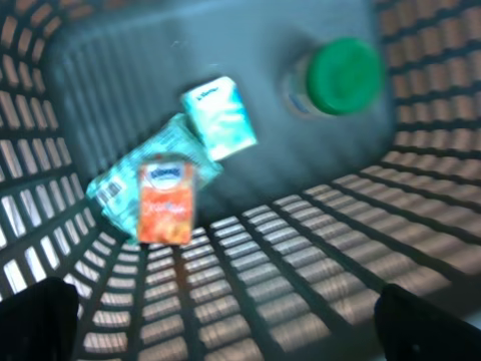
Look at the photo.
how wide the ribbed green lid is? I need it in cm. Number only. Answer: 6.8
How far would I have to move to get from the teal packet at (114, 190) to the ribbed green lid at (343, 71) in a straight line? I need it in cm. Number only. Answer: 24.1
